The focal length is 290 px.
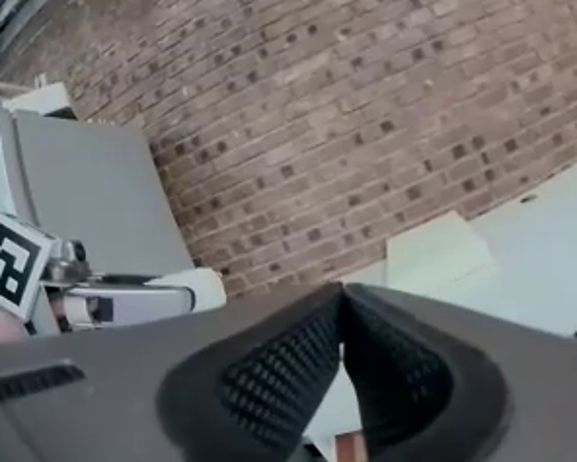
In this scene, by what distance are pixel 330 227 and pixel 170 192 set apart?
61.0cm

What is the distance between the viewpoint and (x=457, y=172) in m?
0.82

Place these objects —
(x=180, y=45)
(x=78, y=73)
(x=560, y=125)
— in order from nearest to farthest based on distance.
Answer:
(x=560, y=125)
(x=180, y=45)
(x=78, y=73)

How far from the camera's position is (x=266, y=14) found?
2.760ft

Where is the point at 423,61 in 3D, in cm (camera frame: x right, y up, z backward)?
(42.5, 52.5, -75.2)

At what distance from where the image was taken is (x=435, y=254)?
647mm

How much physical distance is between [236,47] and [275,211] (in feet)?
1.94

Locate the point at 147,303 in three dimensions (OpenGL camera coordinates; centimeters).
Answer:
(-12.2, -6.6, -26.1)

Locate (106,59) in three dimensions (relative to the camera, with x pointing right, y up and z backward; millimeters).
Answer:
(-829, 669, -1063)

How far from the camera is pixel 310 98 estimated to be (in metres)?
0.88

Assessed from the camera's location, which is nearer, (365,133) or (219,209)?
(365,133)

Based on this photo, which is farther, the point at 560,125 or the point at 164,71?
the point at 164,71

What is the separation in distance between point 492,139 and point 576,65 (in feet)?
1.50

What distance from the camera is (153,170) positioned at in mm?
1017

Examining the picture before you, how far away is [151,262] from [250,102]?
594 millimetres

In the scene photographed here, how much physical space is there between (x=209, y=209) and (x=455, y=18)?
43.07 inches

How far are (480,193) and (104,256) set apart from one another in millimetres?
1099

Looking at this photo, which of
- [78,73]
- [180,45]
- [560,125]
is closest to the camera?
[560,125]

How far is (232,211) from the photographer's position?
3.468 feet

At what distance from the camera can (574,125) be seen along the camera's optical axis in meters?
0.67

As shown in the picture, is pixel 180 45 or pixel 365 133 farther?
pixel 180 45

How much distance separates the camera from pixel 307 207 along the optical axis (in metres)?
0.98

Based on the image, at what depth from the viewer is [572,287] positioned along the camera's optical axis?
1.213 feet
